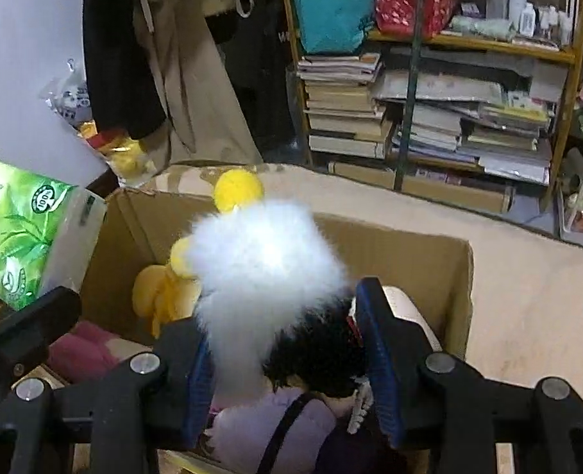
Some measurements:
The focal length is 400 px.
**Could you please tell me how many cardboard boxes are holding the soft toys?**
Just one.

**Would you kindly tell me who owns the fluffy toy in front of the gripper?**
Sorry, the photo can't show that.

**For this photo, is pixel [465, 221] or pixel [419, 185] closer to the camera?**
It looks like pixel [465, 221] is nearer.

**Camera-to-pixel [53, 399] range in centimeters?**
Around 6.8 cm.

**which is nearer, the lilac plush at [269, 429] or the yellow plush at [160, 294]**
The lilac plush is the nearer one.

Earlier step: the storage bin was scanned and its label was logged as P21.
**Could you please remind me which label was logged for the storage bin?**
The storage bin's label was logged as P21.

**nearer the camera? the spot at [19, 230] or pixel [582, 12]**
The nearer one is the spot at [19, 230].

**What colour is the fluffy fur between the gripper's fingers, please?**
White.

